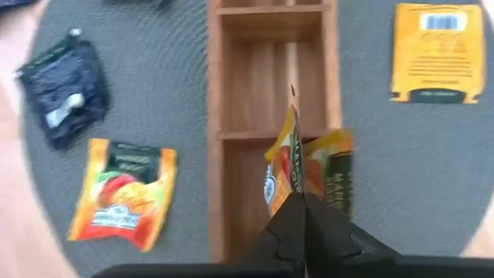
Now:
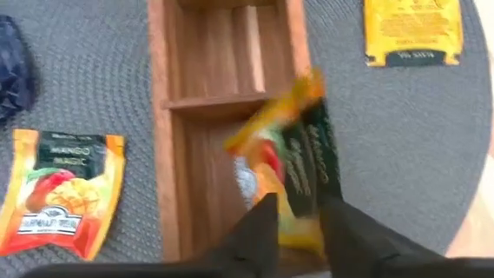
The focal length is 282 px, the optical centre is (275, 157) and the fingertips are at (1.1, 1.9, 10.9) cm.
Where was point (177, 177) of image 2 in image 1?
[223, 195]
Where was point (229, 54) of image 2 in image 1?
[270, 86]
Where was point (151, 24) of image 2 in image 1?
[209, 65]
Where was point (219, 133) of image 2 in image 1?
[257, 153]
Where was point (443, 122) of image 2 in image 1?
[458, 156]
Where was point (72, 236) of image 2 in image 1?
[133, 231]
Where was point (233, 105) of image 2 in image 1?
[272, 138]
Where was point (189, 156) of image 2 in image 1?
[231, 175]
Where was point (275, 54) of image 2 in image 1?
[310, 87]
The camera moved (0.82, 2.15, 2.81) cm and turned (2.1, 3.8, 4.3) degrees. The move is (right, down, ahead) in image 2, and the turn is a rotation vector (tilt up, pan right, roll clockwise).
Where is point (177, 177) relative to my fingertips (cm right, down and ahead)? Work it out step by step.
Match in image 1: (223, 195)
Lens distortion: small
With the camera's turn undone = (223, 195) rotated by (-2.1, -3.8, -4.3) degrees = (207, 211)
Disparity in y = 211 − 177 = 34 px
Pixels from centre = 211 − 157 = 54 px
Depth = (focal length × move down − pixels from centre × move ahead) / disparity = (282 × 2.15 − 54 × 2.81) / 34 = (606.3 − 151.74) / 34 = 454.56 / 34 = 13.4 cm
Right of the camera = (x − centre x) × depth / focal length = (177 − 275) × 13.4 / 282 = -4.7 cm
Down from the camera = (y − centre y) × depth / focal length = (177 − 157) × 13.4 / 282 = 1.0 cm
From the fingertips = (right, down, depth) − fingertips = (-4.7, 1.0, 13.4) − (1.1, 1.9, 10.9) = (-5.8, -0.9, 2.5) cm
Between the fingers? no
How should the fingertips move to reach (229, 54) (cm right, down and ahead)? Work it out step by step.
Match in image 1: (270, 86)
Lens distortion: small
With the camera's turn undone = (270, 86) rotated by (-2.1, -3.8, -4.3) degrees = (246, 98)
Disparity in y = 98 − 54 = 44 px
Pixels from centre = 98 − 157 = -59 px
Depth = (focal length × move down − pixels from centre × move ahead) / disparity = (282 × 2.15 − (-59) × 2.81) / 44 = (606.3 − (-165.79)) / 44 = 772.09 / 44 = 17.5 cm
Right of the camera = (x − centre x) × depth / focal length = (229 − 275) × 17.5 / 282 = -2.9 cm
Down from the camera = (y − centre y) × depth / focal length = (54 − 157) × 17.5 / 282 = -6.4 cm
From the fingertips = (right, down, depth) − fingertips = (-2.9, -6.4, 17.5) − (1.1, 1.9, 10.9) = (-4.0, -8.3, 6.6) cm
Between the fingers? no
